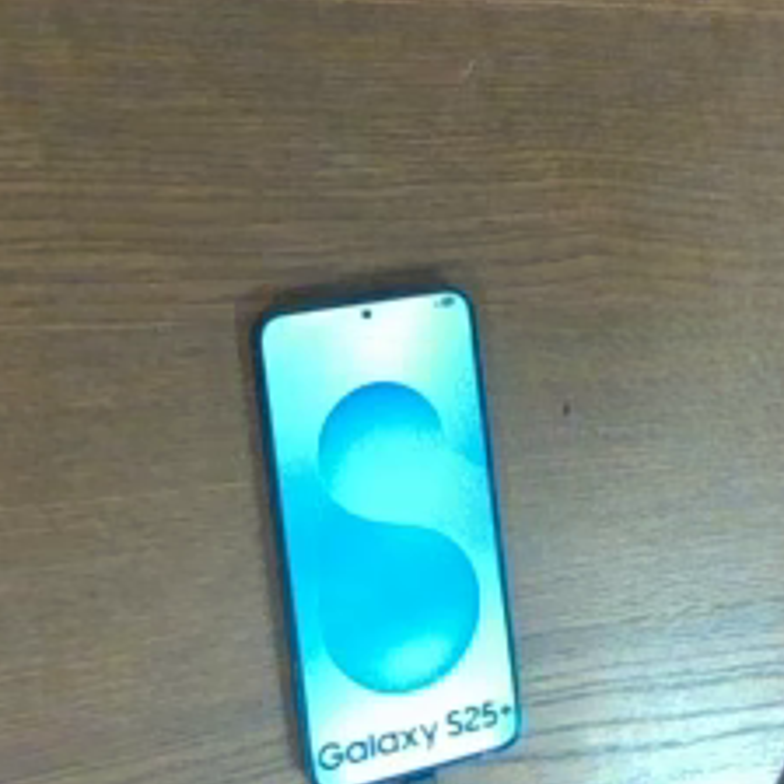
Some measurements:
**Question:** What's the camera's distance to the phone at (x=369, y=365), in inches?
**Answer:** about 14.6 in

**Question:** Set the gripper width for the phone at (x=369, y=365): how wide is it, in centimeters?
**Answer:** about 7.4 cm

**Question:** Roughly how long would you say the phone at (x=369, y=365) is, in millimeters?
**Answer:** about 156 mm

